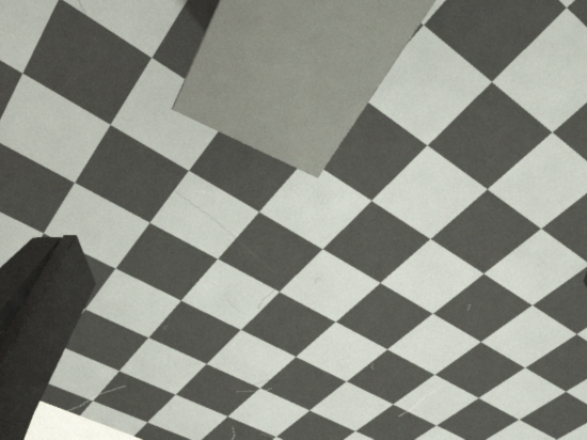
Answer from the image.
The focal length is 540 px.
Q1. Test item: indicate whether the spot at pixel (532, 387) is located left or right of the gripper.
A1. Right

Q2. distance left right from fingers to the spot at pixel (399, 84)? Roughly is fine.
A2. 2 cm right

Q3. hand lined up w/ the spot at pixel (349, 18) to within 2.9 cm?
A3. Yes

